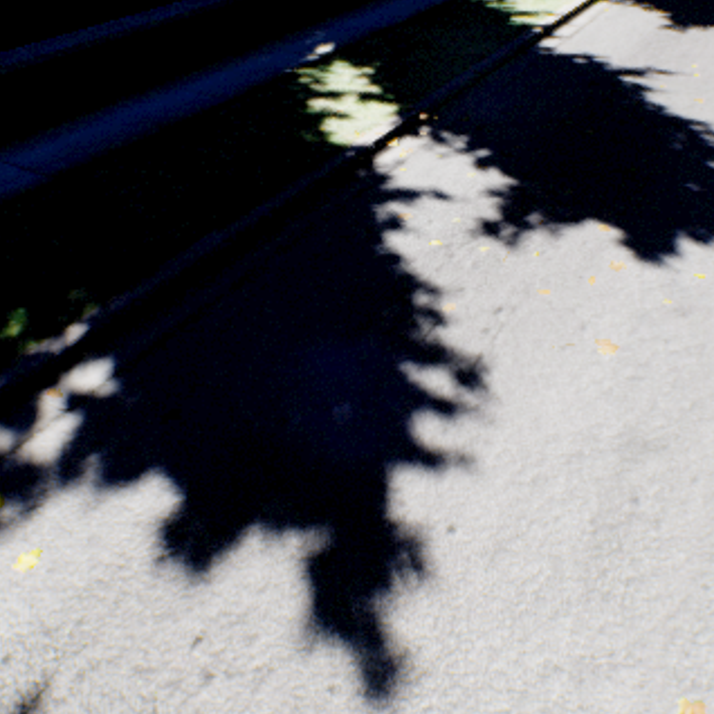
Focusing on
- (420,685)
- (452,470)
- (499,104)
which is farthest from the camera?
(499,104)

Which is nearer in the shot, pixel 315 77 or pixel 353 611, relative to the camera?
pixel 353 611

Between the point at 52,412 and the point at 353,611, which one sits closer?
the point at 353,611

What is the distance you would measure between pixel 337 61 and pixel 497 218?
431cm

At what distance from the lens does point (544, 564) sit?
10.8ft

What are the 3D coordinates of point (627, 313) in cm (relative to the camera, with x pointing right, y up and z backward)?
(176, 29, -456)

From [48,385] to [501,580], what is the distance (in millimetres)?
2841

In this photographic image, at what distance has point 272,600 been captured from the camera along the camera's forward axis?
10.9 ft

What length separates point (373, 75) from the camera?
822 centimetres

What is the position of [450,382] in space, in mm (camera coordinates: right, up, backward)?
(549, -123, -4222)

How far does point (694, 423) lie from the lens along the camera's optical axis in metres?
3.82

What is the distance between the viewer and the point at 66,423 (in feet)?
14.0

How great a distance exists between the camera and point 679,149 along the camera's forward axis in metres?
6.36

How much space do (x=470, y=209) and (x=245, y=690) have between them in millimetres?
3872

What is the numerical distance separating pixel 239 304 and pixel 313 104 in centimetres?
352

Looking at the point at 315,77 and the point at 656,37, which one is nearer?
the point at 315,77

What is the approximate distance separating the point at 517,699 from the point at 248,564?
1.25 metres

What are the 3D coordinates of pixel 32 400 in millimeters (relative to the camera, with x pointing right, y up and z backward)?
(-1835, -202, -4422)

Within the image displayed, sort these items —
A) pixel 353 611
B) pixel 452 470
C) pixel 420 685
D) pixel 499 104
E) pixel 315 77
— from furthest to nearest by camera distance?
pixel 315 77, pixel 499 104, pixel 452 470, pixel 353 611, pixel 420 685

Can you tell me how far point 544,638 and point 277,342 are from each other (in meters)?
2.34

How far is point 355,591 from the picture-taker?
3311 millimetres

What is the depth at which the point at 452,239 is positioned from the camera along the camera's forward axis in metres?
5.42

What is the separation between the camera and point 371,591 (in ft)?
10.8
